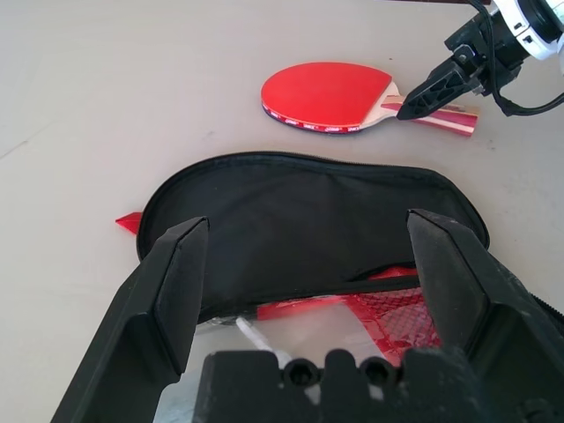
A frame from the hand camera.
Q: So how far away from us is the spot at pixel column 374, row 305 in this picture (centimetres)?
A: 23.7 centimetres
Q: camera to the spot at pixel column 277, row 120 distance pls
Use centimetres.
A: 42.5 centimetres
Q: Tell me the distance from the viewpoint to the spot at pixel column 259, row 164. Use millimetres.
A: 360 millimetres
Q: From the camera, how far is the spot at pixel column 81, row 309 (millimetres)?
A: 251 millimetres
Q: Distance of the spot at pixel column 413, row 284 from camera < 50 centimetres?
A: yes
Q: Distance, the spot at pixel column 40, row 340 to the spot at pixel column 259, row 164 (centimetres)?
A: 23.3 centimetres
